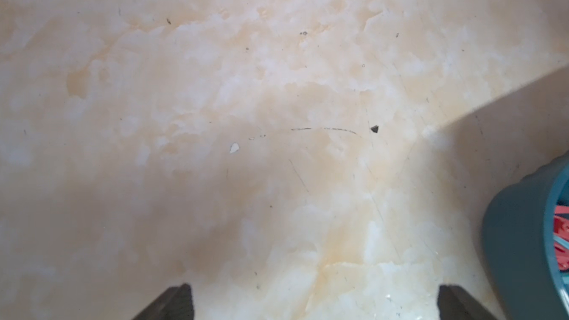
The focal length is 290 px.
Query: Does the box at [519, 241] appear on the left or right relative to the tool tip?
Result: That's right.
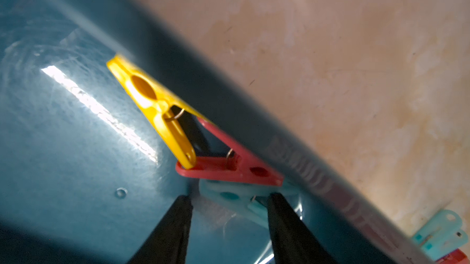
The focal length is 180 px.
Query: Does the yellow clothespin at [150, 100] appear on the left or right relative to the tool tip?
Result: That's left.
